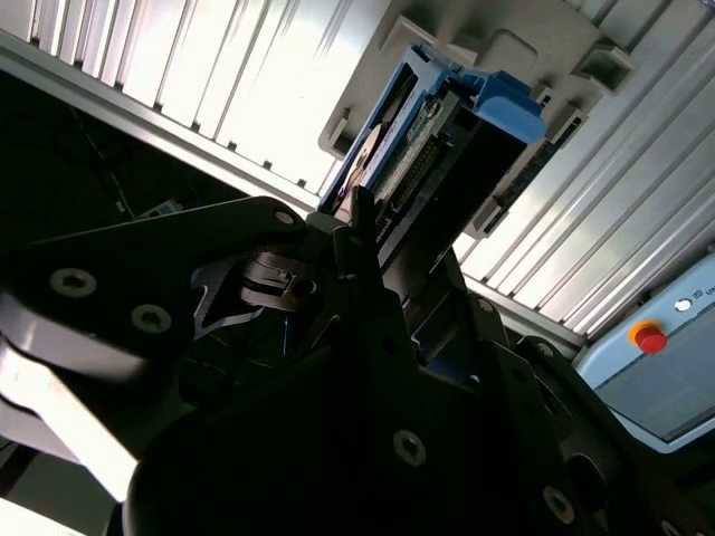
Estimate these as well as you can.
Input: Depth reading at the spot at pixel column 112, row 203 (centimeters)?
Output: 136.6 cm
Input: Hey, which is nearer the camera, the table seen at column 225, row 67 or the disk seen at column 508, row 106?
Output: the disk
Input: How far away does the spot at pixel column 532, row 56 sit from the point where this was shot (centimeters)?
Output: 26.7 cm
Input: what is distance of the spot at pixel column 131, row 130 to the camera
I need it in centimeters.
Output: 44.3 cm
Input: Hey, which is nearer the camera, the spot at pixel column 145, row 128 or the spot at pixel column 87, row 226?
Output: the spot at pixel column 145, row 128
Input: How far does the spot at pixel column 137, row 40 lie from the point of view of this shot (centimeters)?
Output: 40.5 cm
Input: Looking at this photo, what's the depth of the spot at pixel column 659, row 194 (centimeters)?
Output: 45.9 cm
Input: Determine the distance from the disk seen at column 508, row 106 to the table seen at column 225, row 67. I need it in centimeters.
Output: 37.2 cm
